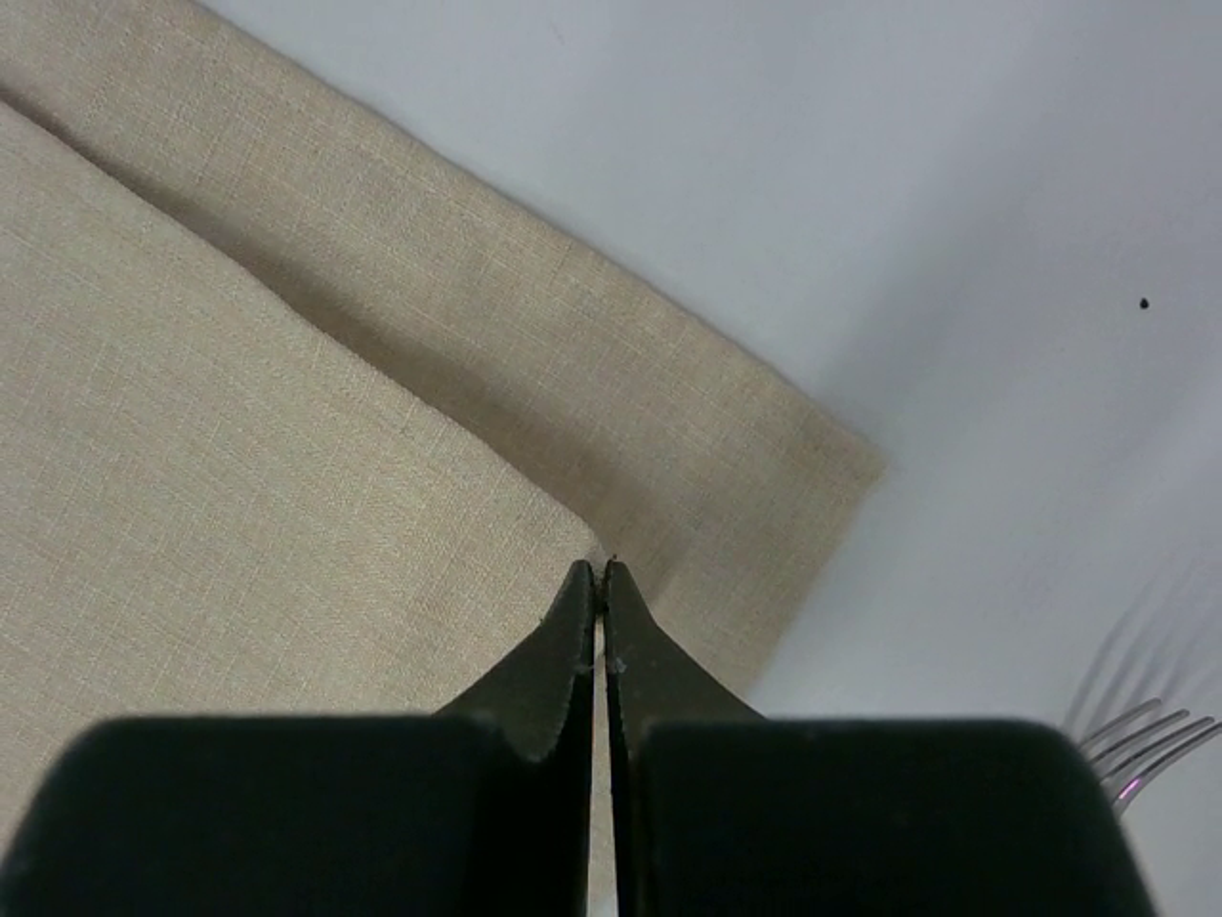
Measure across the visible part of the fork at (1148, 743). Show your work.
True size ≈ 1.9 cm
Edges: (1125, 713), (1167, 767)
Size in pixels = sqrt((1167 - 1125)^2 + (767 - 713)^2) = 68 px
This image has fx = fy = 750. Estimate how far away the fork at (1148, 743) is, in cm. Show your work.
Depth = focal length * true size / size in pixels = 750 * 1.9 / 68 = 21.0 cm
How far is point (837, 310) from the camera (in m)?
0.179
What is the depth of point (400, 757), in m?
0.032
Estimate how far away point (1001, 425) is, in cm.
18.3
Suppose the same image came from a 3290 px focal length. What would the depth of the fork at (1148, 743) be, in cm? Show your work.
Depth = focal length * true size / size in pixels = 3290 * 1.9 / 68 = 91.9 cm
